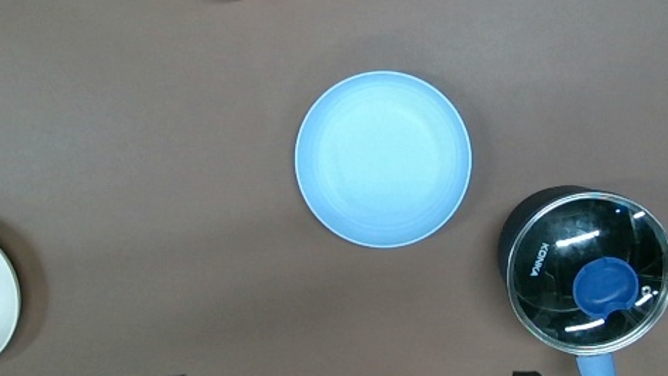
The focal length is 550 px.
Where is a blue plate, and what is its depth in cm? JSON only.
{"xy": [382, 159], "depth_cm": 63.8}
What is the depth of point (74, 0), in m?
0.630
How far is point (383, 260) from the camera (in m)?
0.657
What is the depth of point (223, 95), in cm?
63.8
